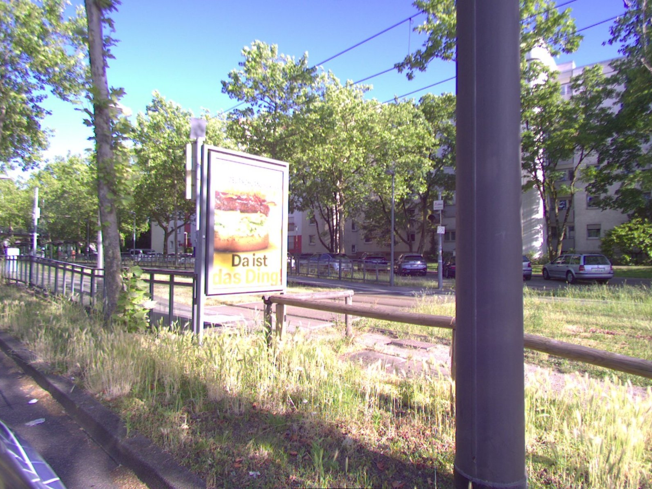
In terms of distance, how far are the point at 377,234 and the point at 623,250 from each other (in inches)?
1039

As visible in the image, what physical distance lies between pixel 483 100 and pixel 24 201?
223ft

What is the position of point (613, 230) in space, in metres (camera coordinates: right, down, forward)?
(24.07, -1.13, 33.27)

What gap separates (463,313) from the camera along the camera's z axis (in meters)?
8.59

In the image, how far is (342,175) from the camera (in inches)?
1248

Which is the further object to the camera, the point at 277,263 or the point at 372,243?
the point at 372,243

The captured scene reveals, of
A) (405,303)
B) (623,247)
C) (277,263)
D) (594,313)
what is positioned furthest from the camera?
(623,247)

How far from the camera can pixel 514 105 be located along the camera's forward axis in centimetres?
189

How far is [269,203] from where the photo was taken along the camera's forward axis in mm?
6128

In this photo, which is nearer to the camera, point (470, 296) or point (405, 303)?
point (405, 303)

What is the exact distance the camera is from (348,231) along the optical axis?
52.4m

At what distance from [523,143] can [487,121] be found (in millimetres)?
201

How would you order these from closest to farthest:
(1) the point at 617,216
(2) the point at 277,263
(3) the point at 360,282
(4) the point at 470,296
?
(2) the point at 277,263
(4) the point at 470,296
(3) the point at 360,282
(1) the point at 617,216

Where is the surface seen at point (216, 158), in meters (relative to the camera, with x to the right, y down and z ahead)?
(-1.47, -1.12, 5.51)

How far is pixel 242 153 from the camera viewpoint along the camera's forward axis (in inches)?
230

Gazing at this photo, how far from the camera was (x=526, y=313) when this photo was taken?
8902mm

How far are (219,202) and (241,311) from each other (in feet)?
15.1

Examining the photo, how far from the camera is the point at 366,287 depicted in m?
16.3

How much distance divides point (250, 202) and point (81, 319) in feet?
15.0

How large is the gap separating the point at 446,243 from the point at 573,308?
122ft

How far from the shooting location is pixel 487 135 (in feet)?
6.34

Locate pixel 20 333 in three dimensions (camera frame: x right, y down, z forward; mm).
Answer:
(-4998, 1423, 6836)

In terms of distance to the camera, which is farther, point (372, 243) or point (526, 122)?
point (372, 243)
